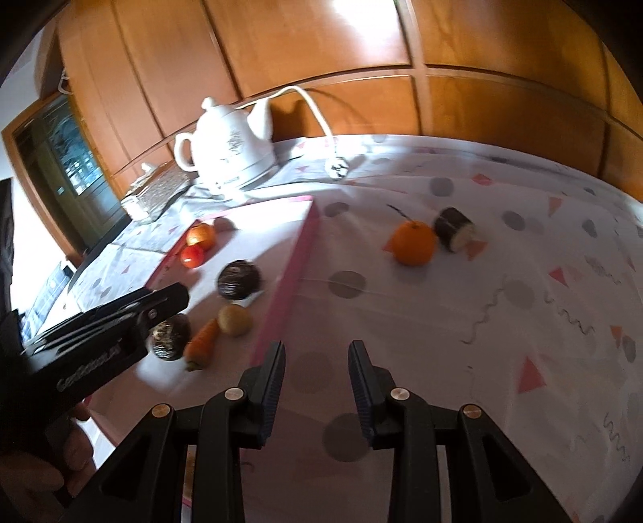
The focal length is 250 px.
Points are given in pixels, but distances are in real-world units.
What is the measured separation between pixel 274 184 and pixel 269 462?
0.39 meters

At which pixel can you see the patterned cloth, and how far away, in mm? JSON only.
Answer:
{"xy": [462, 306], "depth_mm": 168}

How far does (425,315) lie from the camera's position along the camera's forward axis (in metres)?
0.17

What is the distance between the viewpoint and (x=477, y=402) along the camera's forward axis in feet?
0.39

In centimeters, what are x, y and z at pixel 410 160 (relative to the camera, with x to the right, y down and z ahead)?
(14.9, -19.2, 34.0)

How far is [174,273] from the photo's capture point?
0.28m

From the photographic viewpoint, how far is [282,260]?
0.25 metres

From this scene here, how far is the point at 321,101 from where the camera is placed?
1.268 ft

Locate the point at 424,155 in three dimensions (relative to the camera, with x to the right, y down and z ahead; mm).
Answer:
(176, -204, 338)

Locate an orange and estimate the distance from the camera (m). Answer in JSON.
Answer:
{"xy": [414, 243], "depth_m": 0.191}

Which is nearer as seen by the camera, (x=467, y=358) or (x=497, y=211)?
(x=467, y=358)

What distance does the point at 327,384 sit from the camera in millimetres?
153

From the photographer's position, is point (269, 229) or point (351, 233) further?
point (269, 229)

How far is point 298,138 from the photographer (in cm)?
45.0

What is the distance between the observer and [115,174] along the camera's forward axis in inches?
36.39

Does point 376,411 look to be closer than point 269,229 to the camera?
Yes

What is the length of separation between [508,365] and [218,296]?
260 mm

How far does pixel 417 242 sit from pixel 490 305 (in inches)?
3.18

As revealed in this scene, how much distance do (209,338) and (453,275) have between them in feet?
0.70
